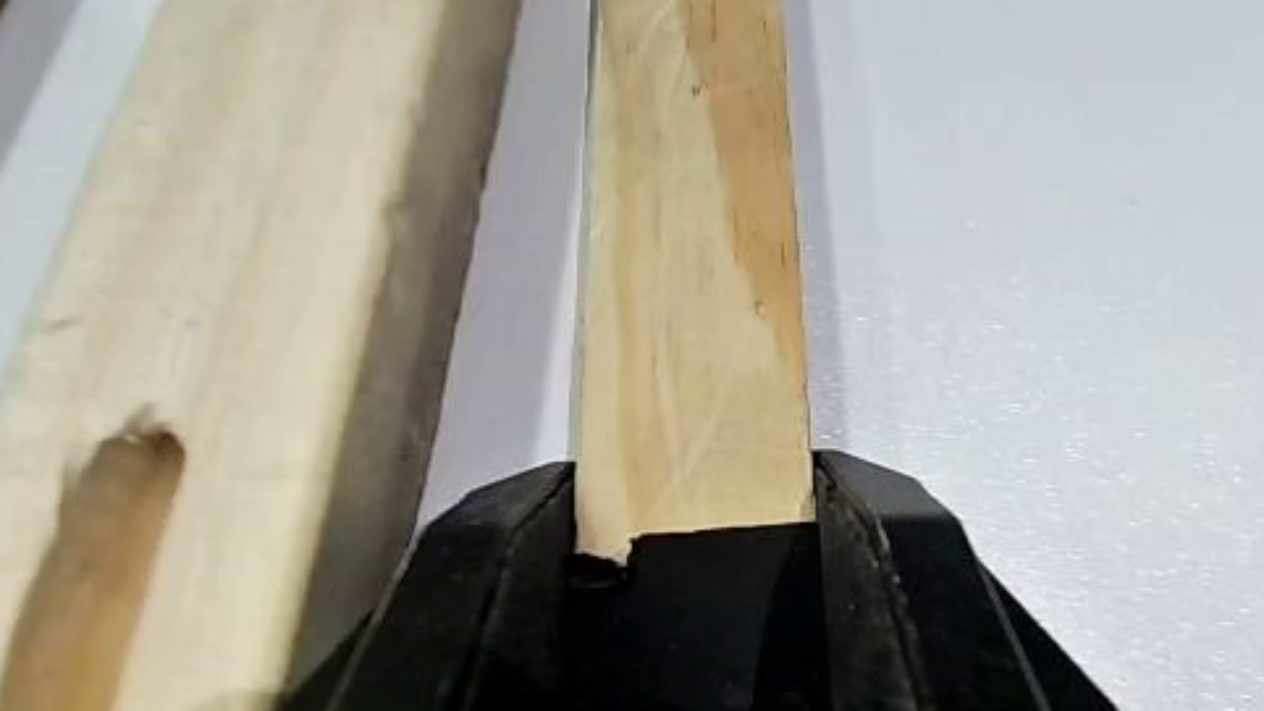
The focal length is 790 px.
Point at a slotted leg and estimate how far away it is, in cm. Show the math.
Location: (179, 452)
Edges: (19, 347), (413, 506)
Span in the image = sqrt((413 - 19)^2 + (506 - 347)^2) = 425 px
Actual span ≈ 4.8 cm
Distance = focal length * actual span / span in the image = 790 * 4.8 / 425 = 8.9 cm
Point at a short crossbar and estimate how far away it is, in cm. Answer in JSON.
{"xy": [688, 216], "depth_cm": 11.0}
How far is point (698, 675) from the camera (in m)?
0.086
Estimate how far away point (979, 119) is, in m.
0.120
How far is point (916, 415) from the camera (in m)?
0.106
